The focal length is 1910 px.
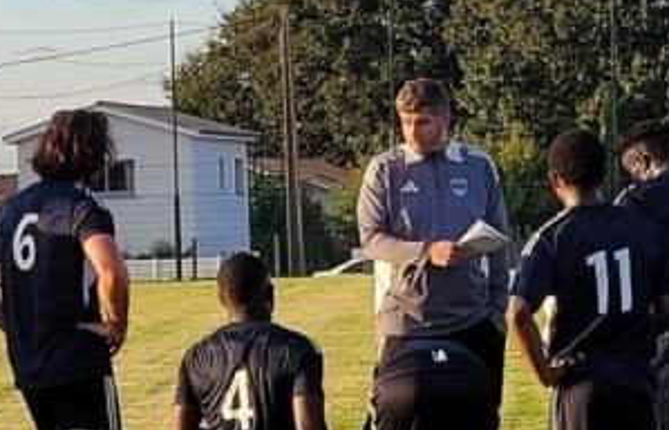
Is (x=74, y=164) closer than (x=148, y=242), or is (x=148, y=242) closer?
(x=74, y=164)

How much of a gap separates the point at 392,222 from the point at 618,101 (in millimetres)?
52314

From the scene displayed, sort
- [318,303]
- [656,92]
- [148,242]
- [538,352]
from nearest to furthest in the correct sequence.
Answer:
[538,352]
[318,303]
[656,92]
[148,242]

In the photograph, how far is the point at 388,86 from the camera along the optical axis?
73004mm

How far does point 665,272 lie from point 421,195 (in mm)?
1010

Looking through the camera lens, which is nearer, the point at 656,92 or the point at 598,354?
the point at 598,354

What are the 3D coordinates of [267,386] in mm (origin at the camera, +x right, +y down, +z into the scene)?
(-253, 644, 7161)

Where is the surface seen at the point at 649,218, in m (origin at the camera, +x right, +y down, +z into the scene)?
(1.27, 0.01, 7.67)

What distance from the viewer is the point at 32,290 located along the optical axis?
7.77 metres

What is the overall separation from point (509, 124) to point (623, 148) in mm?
54105

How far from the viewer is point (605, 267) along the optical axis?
696 centimetres

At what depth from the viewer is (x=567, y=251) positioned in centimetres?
697

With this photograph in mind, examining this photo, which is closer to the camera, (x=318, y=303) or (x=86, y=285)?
(x=86, y=285)

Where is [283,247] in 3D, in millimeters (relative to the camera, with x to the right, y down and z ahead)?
(-1843, 1165, 68337)

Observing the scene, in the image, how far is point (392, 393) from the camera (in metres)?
7.11

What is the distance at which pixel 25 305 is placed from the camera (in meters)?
7.80

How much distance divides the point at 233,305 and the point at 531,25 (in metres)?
54.2

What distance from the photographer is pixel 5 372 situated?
22.5 m

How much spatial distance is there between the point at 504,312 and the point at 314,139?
230ft

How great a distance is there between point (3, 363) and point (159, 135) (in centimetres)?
4911

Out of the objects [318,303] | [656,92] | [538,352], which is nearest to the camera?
[538,352]

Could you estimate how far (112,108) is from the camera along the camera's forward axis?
247ft

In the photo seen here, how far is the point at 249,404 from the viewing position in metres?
7.22
